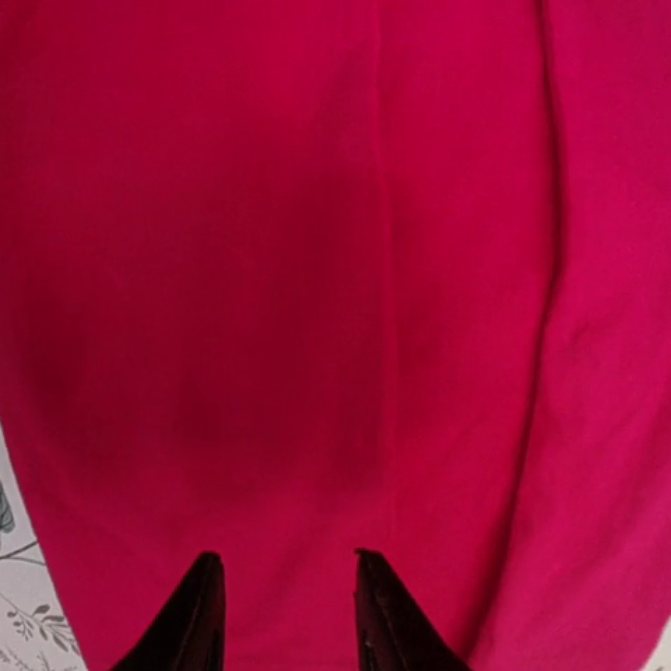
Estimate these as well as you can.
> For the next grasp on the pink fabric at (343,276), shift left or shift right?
right
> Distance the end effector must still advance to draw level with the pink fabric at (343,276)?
1.7 inches
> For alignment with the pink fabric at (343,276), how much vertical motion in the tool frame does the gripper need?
up: 2.0 inches
